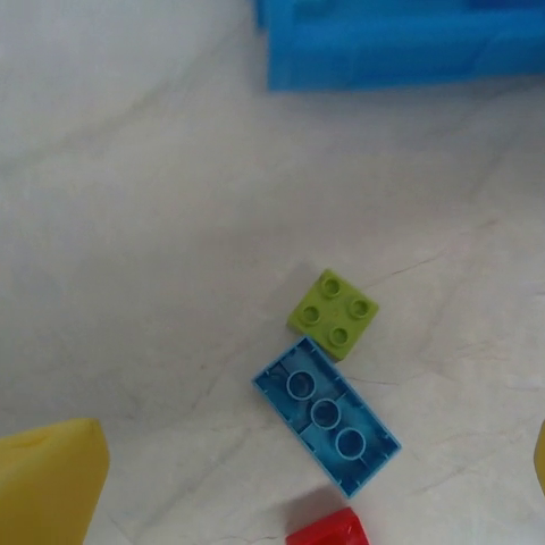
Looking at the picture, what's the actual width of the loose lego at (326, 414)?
3.0 cm.
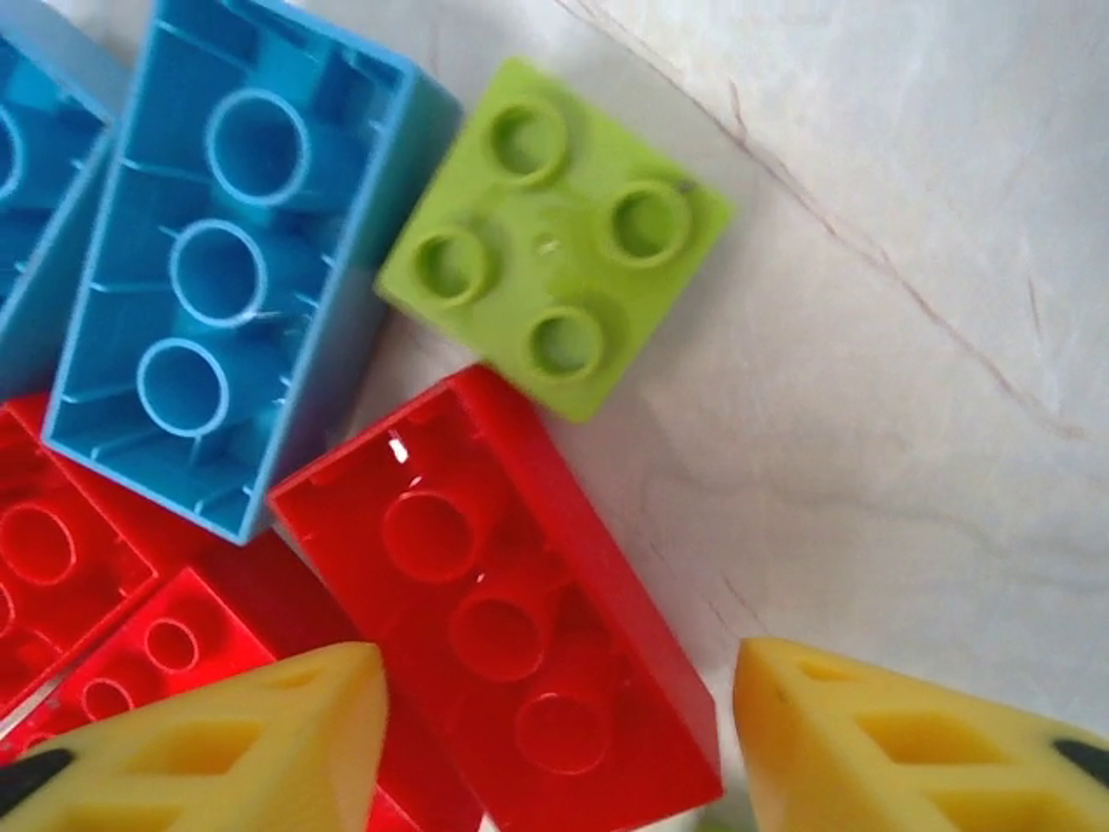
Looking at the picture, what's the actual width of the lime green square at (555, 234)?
3.2 cm.
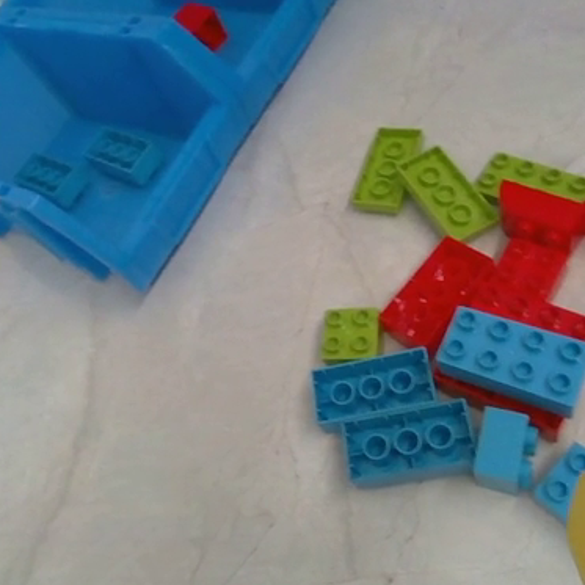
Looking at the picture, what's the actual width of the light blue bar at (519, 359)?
3.4 cm.
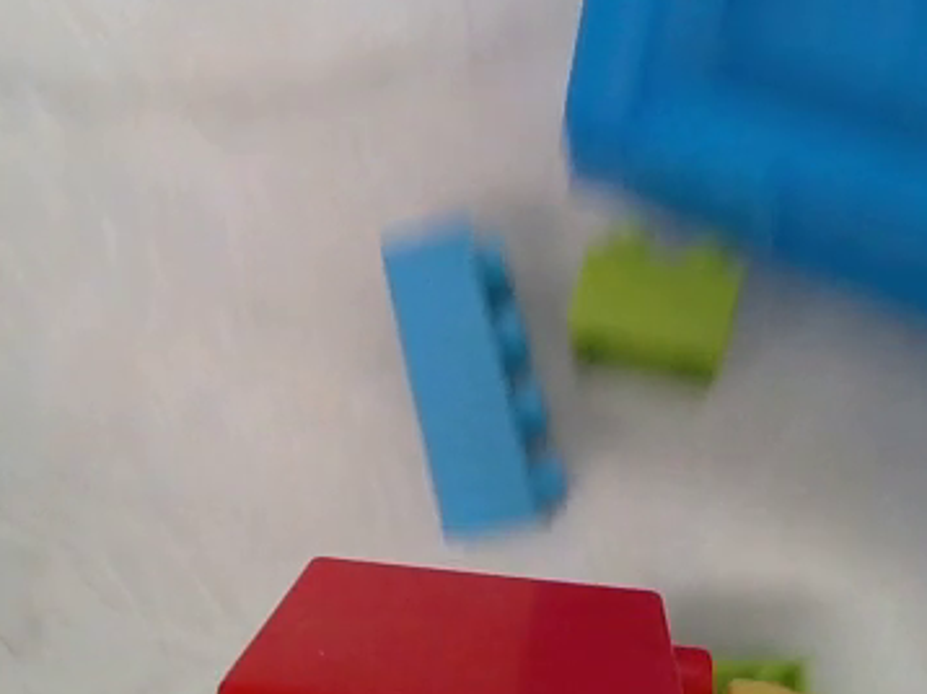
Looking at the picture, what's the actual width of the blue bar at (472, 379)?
2.6 cm.
